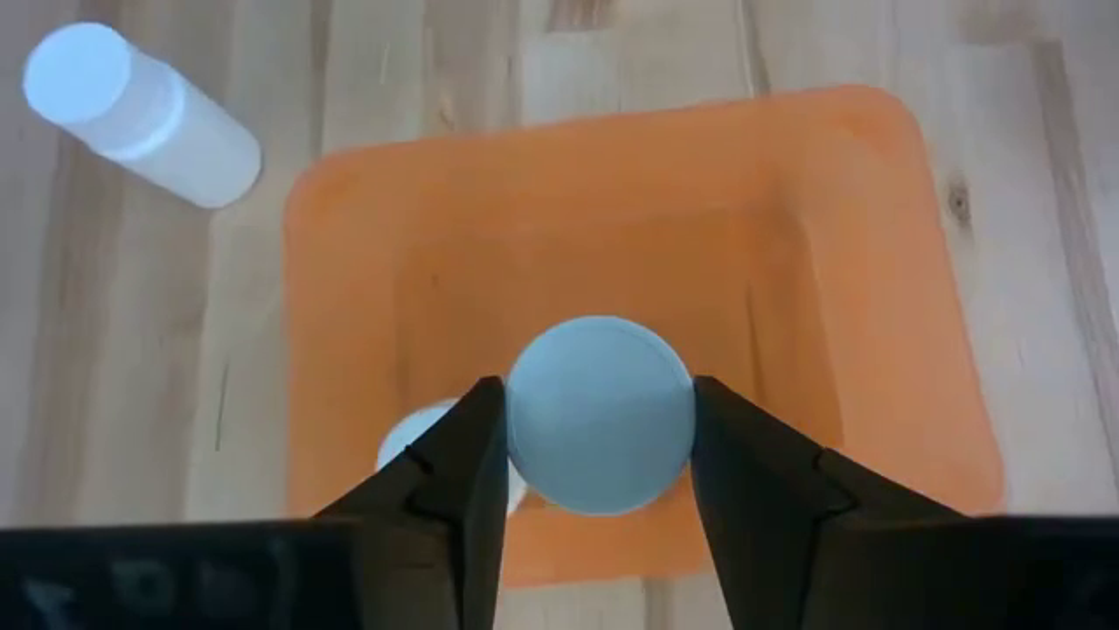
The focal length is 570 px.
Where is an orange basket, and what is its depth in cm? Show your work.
Location: (875, 333)
Edges: (287, 300), (957, 299)
Size in the image = sqrt((957 - 287)**2 + (300 - 299)**2) = 670 px
Real size ~ 26.4 cm
Depth = focal length * real size / size in the image = 570 * 26.4 / 670 = 22.5 cm
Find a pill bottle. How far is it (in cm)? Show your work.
Location: (600, 415)
Edges: (599, 315), (599, 515)
Size in the image = 515 - 315 = 200 px
Real size ~ 3.7 cm
Depth = focal length * real size / size in the image = 570 * 3.7 / 200 = 10.5 cm
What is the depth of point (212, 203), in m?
0.240
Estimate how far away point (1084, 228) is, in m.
0.216
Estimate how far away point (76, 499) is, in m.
0.227
